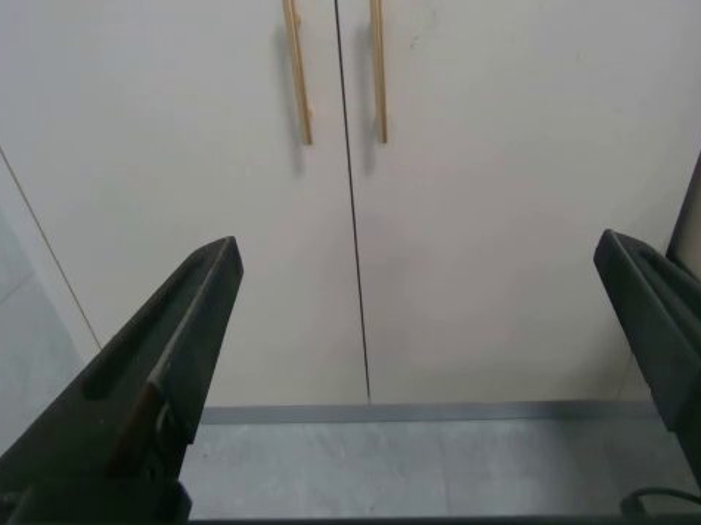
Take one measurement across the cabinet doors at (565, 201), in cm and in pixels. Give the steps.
Physical size ≈ 39.6 cm
Opposite edges: (356, 201), (682, 201)
Size in pixels = 682 - 356 = 326 px
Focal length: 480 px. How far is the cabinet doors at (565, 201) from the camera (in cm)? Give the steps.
Depth = focal length × physical size / size in pixels = 480 × 39.6 / 326 = 58.3 cm
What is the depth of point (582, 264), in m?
0.630
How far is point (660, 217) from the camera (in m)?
0.589
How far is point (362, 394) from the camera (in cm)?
78.4
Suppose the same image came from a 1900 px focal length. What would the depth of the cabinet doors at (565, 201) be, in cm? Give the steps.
Depth = focal length × physical size / size in pixels = 1900 × 39.6 / 326 = 230.8 cm
